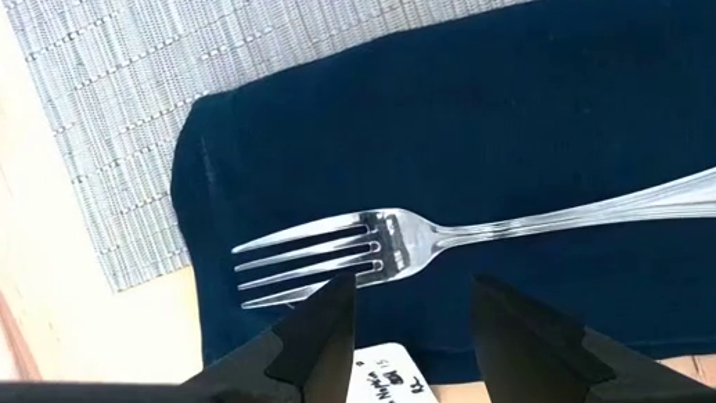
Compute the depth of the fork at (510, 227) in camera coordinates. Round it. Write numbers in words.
sixteen centimetres
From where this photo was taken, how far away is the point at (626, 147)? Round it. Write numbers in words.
fifteen centimetres
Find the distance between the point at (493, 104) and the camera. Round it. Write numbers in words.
fifteen centimetres
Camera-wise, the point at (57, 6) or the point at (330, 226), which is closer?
the point at (330, 226)
